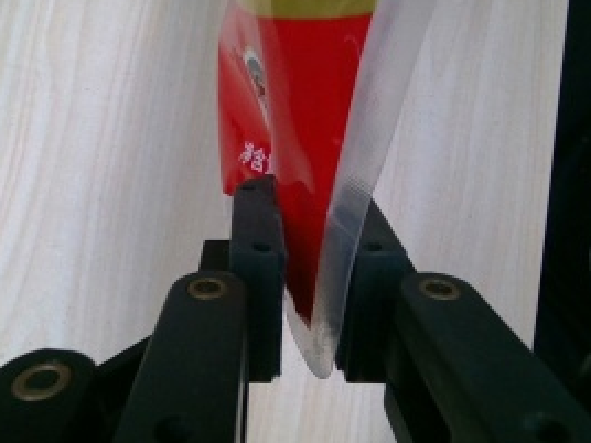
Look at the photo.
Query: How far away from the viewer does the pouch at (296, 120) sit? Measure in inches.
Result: About 3.4 inches.
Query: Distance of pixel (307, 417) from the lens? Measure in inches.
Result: About 9.0 inches.
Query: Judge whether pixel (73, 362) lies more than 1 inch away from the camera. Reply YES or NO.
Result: YES.
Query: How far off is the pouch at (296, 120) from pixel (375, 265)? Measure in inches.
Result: About 1.1 inches.
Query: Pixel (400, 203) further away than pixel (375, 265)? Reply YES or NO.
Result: YES.
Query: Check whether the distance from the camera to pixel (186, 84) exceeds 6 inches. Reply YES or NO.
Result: YES.
